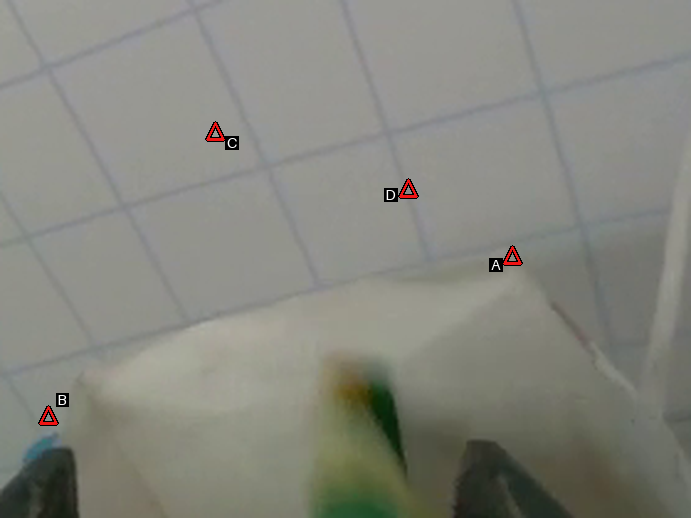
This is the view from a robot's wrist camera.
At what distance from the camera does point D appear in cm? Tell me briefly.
Roughly 47.3 centimeters from the viewpoint.
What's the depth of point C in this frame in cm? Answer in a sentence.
It's 46.1 centimeters away.
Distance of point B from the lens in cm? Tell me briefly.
Estimated at 58.6 centimeters.
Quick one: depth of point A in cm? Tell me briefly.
Depth: 49.2 centimeters.
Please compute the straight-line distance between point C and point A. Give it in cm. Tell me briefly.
Best guess: 15.9 centimeters.
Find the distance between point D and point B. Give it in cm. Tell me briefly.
approx 27.2 centimeters
